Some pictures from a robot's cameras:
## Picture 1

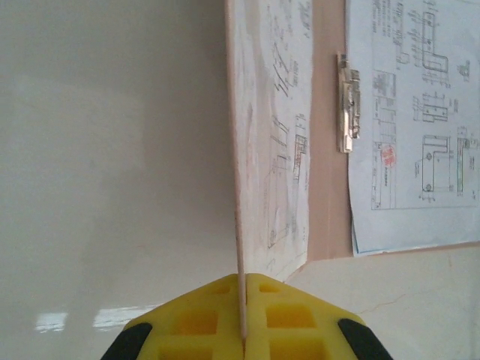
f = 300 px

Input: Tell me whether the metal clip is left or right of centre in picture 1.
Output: right
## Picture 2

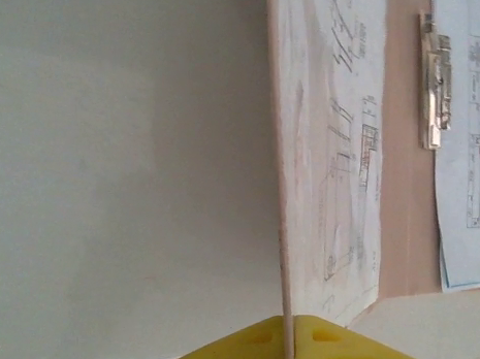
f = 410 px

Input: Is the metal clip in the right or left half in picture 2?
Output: right
